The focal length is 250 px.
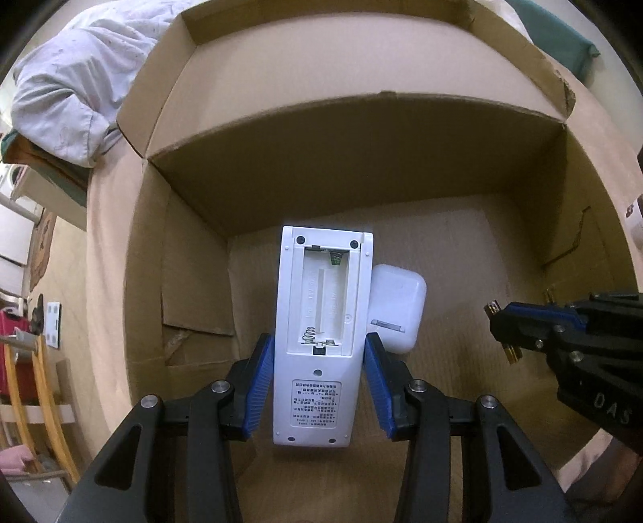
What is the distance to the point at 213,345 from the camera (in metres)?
0.14

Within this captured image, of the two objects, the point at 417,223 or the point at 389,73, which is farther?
the point at 417,223

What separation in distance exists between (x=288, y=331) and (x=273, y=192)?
3.28 inches

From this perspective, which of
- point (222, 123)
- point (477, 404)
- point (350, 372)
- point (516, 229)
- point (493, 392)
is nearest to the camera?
point (477, 404)

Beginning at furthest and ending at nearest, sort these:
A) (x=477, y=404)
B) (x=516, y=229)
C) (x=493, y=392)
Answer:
(x=516, y=229) → (x=493, y=392) → (x=477, y=404)

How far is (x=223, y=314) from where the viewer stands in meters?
0.16

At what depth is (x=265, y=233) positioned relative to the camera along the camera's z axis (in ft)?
0.61

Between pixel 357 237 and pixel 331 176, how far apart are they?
0.05m

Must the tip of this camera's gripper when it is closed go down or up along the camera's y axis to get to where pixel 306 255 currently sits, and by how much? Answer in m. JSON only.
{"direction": "up", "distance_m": 0.044}

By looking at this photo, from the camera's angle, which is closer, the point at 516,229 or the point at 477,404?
the point at 477,404

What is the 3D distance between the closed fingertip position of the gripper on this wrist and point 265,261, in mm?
77

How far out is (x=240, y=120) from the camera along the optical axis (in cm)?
9.1

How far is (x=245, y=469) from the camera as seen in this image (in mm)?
121

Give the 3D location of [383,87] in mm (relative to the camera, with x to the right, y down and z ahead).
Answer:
(30, -87, 89)

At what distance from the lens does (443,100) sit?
8.8 centimetres

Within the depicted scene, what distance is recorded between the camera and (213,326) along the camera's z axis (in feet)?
0.46

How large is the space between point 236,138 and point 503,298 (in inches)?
8.19

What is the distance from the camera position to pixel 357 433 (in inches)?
5.58

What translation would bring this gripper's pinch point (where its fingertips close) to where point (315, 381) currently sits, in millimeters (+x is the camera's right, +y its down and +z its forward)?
(-2, 17, -18)

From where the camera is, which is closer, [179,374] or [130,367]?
[130,367]

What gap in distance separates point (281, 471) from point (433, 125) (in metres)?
0.24

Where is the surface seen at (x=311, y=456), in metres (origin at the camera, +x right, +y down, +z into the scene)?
(-0.005, 0.127, 0.138)

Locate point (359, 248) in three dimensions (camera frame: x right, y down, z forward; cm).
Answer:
(1.9, -1.2, 11.6)

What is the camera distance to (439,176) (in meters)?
0.15

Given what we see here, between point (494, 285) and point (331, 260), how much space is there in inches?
5.38

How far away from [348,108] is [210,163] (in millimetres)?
72

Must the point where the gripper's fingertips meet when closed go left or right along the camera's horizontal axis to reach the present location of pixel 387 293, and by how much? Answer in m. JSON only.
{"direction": "right", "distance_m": 0.042}
